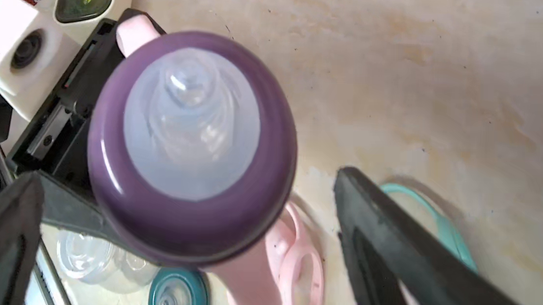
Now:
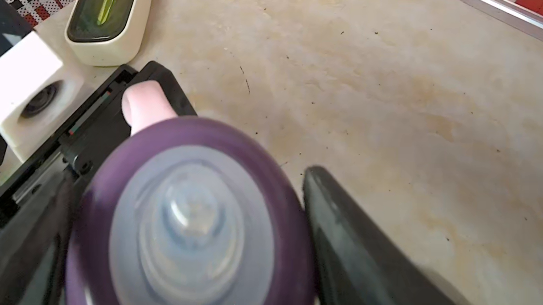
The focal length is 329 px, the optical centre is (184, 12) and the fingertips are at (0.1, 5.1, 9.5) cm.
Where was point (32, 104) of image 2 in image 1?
[19, 54]
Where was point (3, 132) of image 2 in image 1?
out of view
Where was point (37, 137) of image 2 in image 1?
[35, 91]
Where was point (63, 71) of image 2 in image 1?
[41, 20]
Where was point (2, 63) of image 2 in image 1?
out of view
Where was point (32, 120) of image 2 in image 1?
[24, 71]
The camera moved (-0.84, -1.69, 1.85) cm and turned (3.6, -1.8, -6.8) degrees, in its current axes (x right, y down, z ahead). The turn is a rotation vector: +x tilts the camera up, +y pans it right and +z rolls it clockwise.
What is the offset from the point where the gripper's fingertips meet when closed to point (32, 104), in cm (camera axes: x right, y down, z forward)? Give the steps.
In image 1: (19, 54)
Lens distortion: small
With the camera's turn undone = (19, 54) rotated by (-3.6, 1.8, 6.8) degrees = (25, 55)
Parallax in y = 55 - 104 = -49 px
Pixels from centre = 55 - 12 = 43 px
Depth = (focal length * move down - pixels from centre * move ahead) / parallax = (329 * (-1.69) - 43 * 1.85) / (-49) = (-556.01 - 79.55) / (-49) = -635.56 / (-49) = 13.0 cm
Right of the camera ~ -6.0 cm
Down from the camera ~ 3.4 cm
From the fingertips = (right, down, depth) - fingertips = (-6.0, 3.4, 13.0) - (0.1, 5.1, 9.5) = (-6.1, -1.7, 3.5) cm
If I closed now, would that point be between the fingertips? no
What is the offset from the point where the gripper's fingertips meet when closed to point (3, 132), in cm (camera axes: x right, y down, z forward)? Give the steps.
In image 1: out of view, so can't triangulate
Estimated depth ~ 12.0 cm
Right of the camera ~ -6.6 cm
Down from the camera ~ 4.1 cm
From the fingertips = (right, down, depth) - fingertips = (-6.6, 4.1, 12.0) - (0.1, 5.1, 9.5) = (-6.7, -1.0, 2.5) cm
If I closed now, would that point be between the fingertips? no
